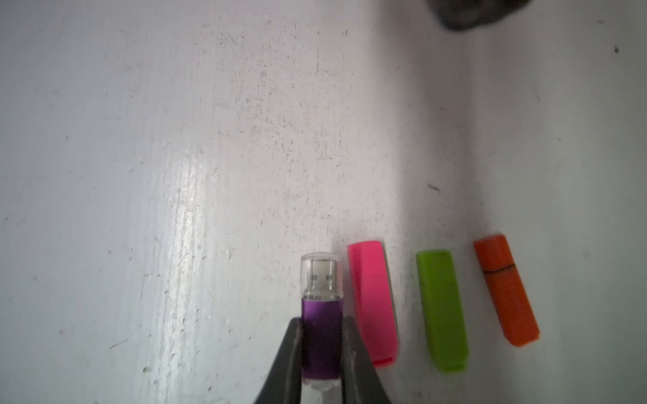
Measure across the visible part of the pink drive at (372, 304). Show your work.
Actual size ≈ 1.9 cm
Edge pixels: (355, 307), (391, 301)
Size in pixels = √((391 − 355)² + (307 − 301)²) = 36 px
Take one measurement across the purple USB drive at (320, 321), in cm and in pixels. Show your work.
Actual size ≈ 1.5 cm
Edge pixels: (302, 321), (341, 321)
Size in pixels = 341 − 302 = 39 px
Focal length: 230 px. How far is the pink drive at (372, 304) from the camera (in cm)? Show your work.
Depth = focal length × actual size ÷ size in pixels = 230 × 1.9 ÷ 36 = 12.1 cm
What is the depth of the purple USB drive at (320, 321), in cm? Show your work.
Depth = focal length × actual size ÷ size in pixels = 230 × 1.5 ÷ 39 = 8.8 cm
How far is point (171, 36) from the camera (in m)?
0.14
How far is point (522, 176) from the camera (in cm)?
14.9
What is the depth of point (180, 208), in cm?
12.3
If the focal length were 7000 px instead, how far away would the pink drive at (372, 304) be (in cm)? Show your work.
Depth = focal length × actual size ÷ size in pixels = 7000 × 1.9 ÷ 36 = 369.4 cm
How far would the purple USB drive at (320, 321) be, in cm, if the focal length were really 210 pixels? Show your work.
Depth = focal length × actual size ÷ size in pixels = 210 × 1.5 ÷ 39 = 8.1 cm
